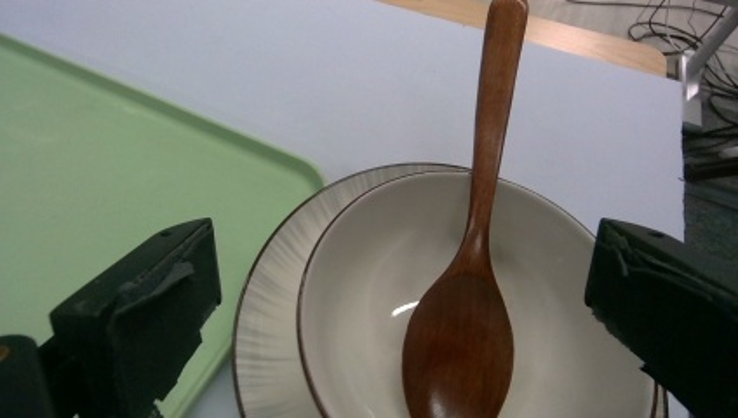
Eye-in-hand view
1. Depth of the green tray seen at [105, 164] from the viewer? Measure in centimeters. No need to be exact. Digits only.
25
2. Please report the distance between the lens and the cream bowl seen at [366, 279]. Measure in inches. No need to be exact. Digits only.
7
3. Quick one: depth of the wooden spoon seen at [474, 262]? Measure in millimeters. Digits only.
150
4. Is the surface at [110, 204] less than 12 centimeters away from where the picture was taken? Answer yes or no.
no
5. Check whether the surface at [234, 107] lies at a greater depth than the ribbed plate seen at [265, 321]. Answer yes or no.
yes
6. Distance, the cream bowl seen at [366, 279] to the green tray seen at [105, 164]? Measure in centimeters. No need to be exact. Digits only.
20
